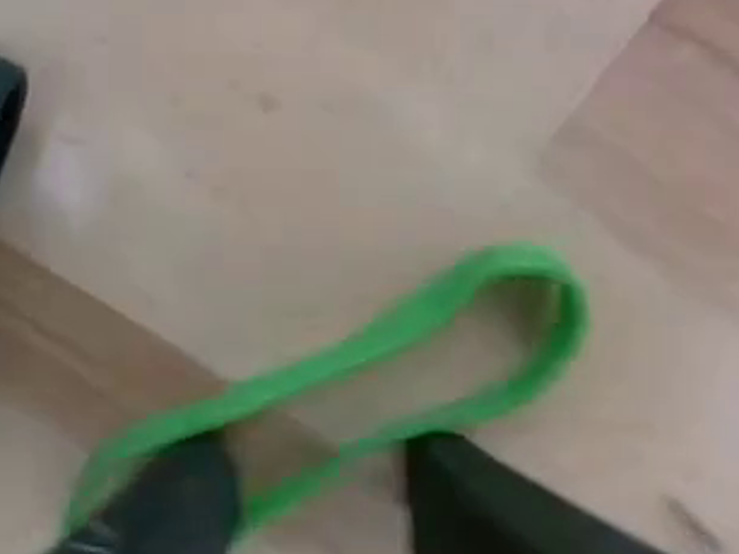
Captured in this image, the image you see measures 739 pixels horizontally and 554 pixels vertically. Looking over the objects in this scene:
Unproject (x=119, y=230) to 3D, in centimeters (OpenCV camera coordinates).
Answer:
(-2.6, -0.5, 7.8)

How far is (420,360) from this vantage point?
87 mm

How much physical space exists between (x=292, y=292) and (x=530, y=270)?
0.081 feet

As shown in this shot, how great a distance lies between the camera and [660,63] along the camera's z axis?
8.2 centimetres

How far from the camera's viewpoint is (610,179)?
85mm

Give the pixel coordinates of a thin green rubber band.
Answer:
(321, 403)

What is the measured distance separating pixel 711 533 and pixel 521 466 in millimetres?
27

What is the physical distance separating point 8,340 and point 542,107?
0.197 ft

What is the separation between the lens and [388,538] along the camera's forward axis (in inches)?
3.65

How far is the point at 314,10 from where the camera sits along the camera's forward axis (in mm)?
75

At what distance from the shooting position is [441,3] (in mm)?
77

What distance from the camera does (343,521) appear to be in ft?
0.30

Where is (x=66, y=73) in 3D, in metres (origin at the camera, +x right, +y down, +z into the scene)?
(-0.029, -0.020, 0.073)

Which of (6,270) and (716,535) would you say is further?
(716,535)

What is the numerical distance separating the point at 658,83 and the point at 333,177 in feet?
0.11

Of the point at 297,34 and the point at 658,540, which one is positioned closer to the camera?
the point at 297,34

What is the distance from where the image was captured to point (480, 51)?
7.9 cm

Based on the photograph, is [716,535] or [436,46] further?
[716,535]
